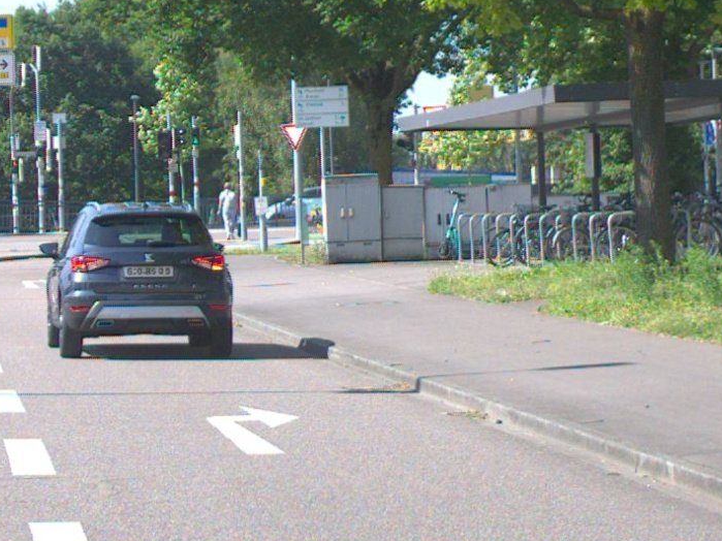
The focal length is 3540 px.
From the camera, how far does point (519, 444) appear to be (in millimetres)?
22038

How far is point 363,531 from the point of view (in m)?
16.6

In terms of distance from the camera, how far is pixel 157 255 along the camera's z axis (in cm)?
3403

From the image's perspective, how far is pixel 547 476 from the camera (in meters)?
19.5

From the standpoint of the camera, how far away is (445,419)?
2457 cm

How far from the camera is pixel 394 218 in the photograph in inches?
2554

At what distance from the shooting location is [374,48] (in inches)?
2656

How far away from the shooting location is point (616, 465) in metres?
20.2

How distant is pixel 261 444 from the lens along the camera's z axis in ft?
72.8
